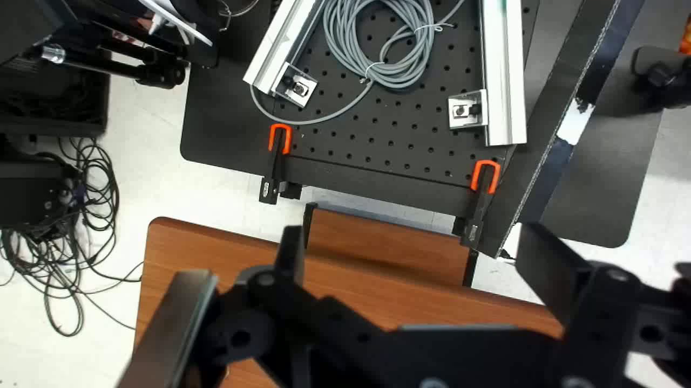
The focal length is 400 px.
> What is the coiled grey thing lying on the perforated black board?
Cable
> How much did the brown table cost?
Can't tell from the photo
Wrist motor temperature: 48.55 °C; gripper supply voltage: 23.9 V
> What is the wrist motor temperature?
48.55 °C
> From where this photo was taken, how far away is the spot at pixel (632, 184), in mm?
470 mm.
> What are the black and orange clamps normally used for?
Holding things firmly in place
